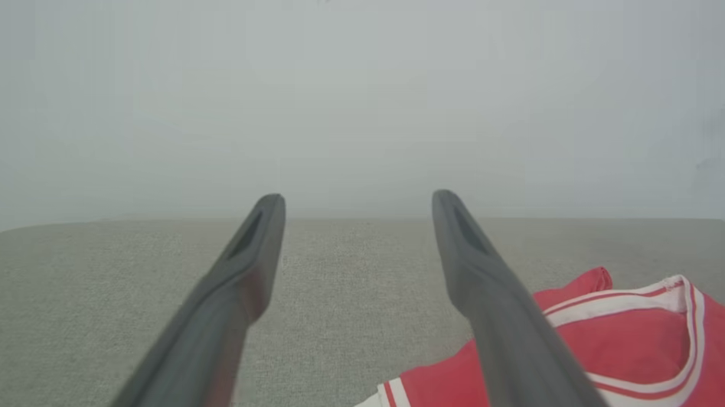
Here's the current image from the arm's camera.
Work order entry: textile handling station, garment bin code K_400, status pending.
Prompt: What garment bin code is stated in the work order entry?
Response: The bin code is K_400.

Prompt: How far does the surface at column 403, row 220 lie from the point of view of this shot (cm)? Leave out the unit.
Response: 47.3

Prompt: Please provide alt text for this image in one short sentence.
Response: A red garment with white trim lies on a grey surface near two gripper fingers.

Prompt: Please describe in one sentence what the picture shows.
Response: The picture shows two grey gripper fingers extending over a grey textured surface, with a red and white piece of clothing at the lower right and a plain pale wall behind.

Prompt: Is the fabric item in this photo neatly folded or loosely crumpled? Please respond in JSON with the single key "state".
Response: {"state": "loosely crumpled"}

